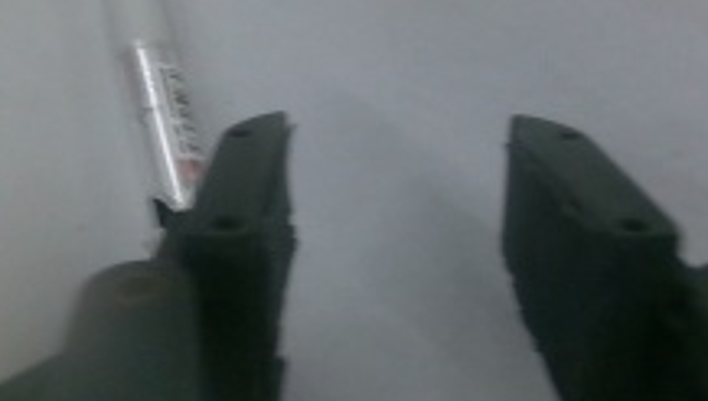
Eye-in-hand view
| distance from camera to point 275,200 | 0.087 m |
| point 70,99 distance from viewpoint | 0.141 m |
| straight-line distance point 203,79 to point 275,200 | 0.063 m |
| point 203,79 z-depth | 0.141 m |
| point 373,265 distance from viewpoint | 0.129 m |
